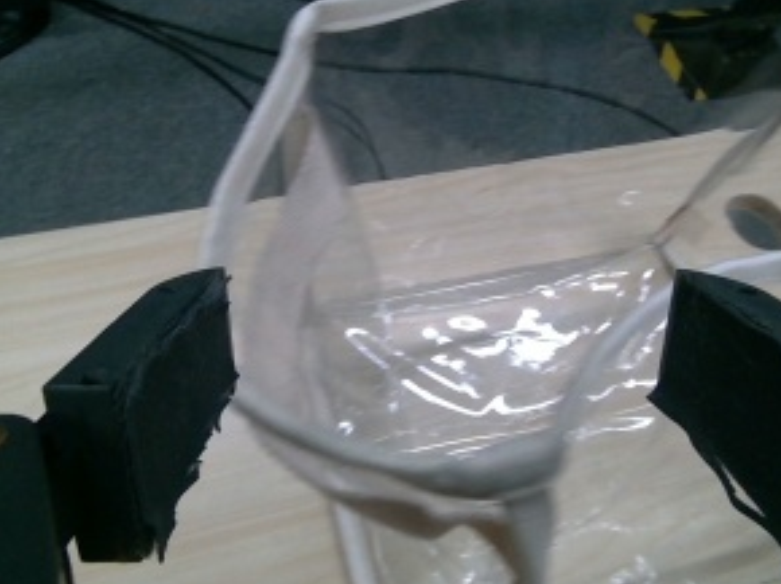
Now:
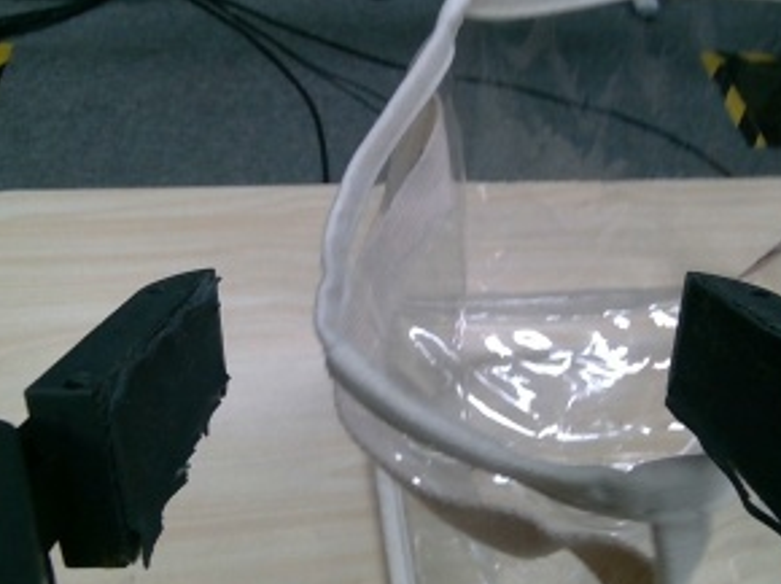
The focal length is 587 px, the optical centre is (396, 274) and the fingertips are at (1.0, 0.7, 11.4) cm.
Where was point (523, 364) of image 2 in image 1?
[462, 348]
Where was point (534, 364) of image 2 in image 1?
[472, 347]
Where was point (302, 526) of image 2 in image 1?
[261, 533]
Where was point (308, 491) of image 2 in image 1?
[262, 499]
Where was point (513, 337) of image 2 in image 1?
[449, 324]
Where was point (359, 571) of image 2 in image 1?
[320, 569]
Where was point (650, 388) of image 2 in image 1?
[587, 355]
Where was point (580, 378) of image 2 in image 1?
[517, 354]
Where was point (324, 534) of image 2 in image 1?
[281, 538]
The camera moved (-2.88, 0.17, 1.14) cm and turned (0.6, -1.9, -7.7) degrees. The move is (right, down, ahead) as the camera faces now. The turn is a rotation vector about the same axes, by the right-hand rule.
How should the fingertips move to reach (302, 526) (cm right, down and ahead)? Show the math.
In image 1: (261, 533)
Lens distortion: small
Without the rotation = (261, 533) rotated by (-0.6, 1.9, 7.7) degrees = (247, 519)
Disparity in x = 247 - 302 = -55 px
Pixels from centre = 247 - 396 = -149 px
Depth = (focal length * move right - pixels from centre * move ahead) / disparity = (587 * (-2.88) - (-149) * 1.14) / (-55) = (-1690.56 - (-169.86)) / (-55) = -1520.7 / (-55) = 27.6 cm
Right of the camera = (x - centre x) * depth / focal length = (302 - 396) * 27.6 / 587 = -4.4 cm
Down from the camera = (y - centre y) * depth / focal length = (526 - 274) * 27.6 / 587 = 11.8 cm
From the fingertips = (right, down, depth) - fingertips = (-4.4, 11.8, 27.6) - (1.0, 0.7, 11.4) = (-5.4, 11.1, 16.2) cm
Would the fingertips close on that exact spot? no
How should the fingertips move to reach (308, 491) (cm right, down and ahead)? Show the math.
In image 1: (262, 499)
Lens distortion: small
Without the rotation = (262, 499) rotated by (-0.6, 1.9, 7.7) degrees = (253, 486)
Disparity in x = 253 - 308 = -55 px
Pixels from centre = 253 - 396 = -143 px
Depth = (focal length * move right - pixels from centre * move ahead) / disparity = (587 * (-2.88) - (-143) * 1.14) / (-55) = (-1690.56 - (-163.02)) / (-55) = -1527.54 / (-55) = 27.8 cm
Right of the camera = (x - centre x) * depth / focal length = (308 - 396) * 27.8 / 587 = -4.2 cm
Down from the camera = (y - centre y) * depth / focal length = (491 - 274) * 27.8 / 587 = 10.3 cm
From the fingertips = (right, down, depth) - fingertips = (-4.2, 10.3, 27.8) - (1.0, 0.7, 11.4) = (-5.2, 9.6, 16.4) cm
Would the fingertips close on that exact spot? no
